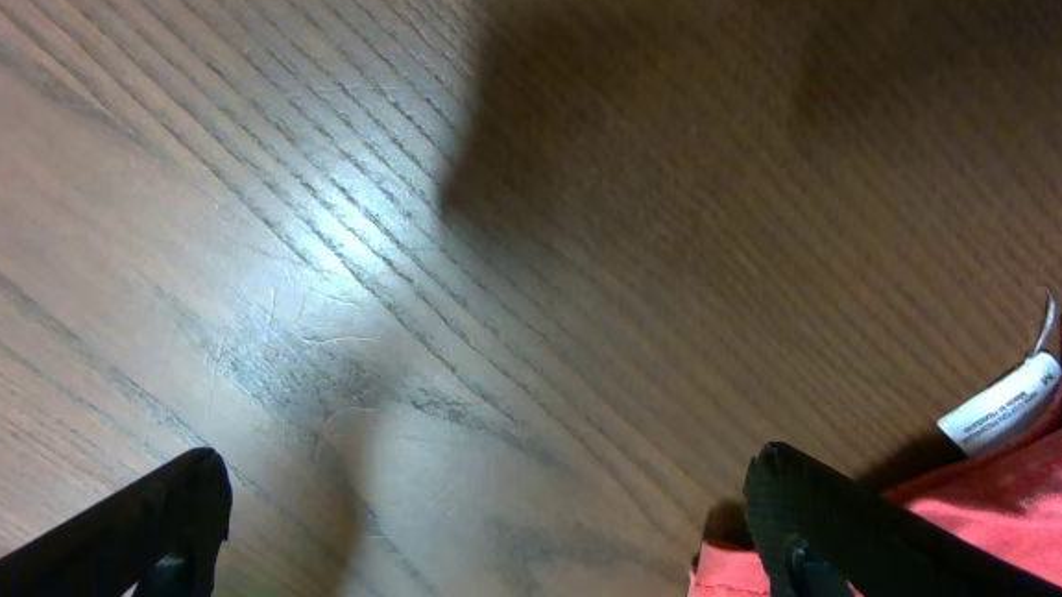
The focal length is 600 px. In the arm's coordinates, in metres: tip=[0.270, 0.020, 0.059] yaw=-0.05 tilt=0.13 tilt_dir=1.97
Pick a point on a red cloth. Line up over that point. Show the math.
Red cloth: at (998, 498)
Spot straight below the gripper: (500, 304)
Gap right in the image ≈ 0.126 m
Gap up in the image ≈ -0.040 m
Image right, in the arm's axes = (cos(yaw), sin(yaw)) = (cos(-0.05), sin(-0.05)) = (0.999, -0.050)
Image up, in the arm's axes = (-sin(yaw), cos(yaw)) = (0.050, 0.999)
Move = gap right * image right + gap up * image up = 0.126 * (0.999, -0.050) + (-0.040) * (0.050, 0.999) = (0.124, -0.046) m
New position = tip + move = (0.270, 0.020) + (0.124, -0.046) = (0.394, -0.026) m
Length of the move = sqrt(0.124^2 + (-0.046)^2) = 0.132 m
Lined up to begin with (within 0.02 m)? 0.132 >= 0.02, so no
